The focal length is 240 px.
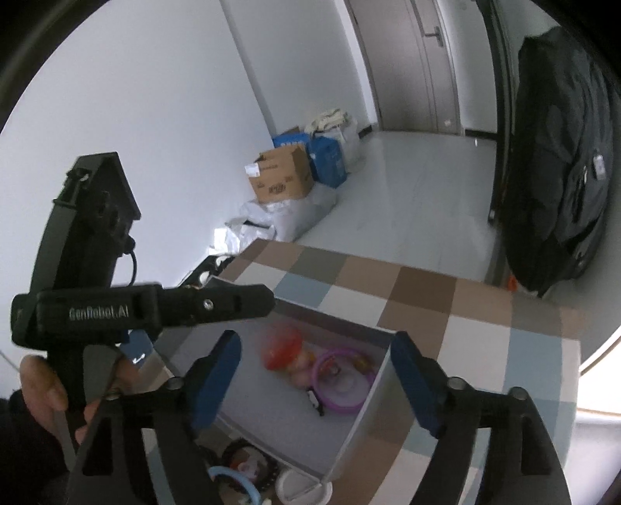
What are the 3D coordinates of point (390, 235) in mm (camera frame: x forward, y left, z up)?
(948, -304, 144)

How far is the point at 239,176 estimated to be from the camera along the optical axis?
109.5 cm

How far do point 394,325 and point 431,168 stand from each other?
145.5cm

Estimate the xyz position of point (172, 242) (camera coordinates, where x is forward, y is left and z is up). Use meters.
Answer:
(0.909, 0.633, 0.121)

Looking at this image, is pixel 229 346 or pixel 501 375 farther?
pixel 501 375

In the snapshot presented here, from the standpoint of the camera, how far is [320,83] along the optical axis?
1373 millimetres

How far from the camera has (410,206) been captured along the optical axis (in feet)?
3.476

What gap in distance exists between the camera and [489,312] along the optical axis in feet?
0.589

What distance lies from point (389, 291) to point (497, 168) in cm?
83.2

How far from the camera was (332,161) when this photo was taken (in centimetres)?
123.7

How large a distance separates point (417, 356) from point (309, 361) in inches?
4.44

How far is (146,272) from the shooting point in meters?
0.837

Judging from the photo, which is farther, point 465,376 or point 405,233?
point 405,233

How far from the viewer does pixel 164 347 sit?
0.181 meters

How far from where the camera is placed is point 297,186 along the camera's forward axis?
104.7 centimetres

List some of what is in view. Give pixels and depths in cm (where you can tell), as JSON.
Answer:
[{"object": "cardboard box", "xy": [281, 179], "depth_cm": 103.6}, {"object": "light blue ring", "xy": [233, 480]}, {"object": "black beaded bracelet", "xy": [248, 458]}, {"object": "badge", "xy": [281, 348]}, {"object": "purple ring", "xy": [342, 385]}]

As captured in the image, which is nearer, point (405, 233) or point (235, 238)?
point (405, 233)

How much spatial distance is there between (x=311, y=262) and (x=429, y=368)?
226mm
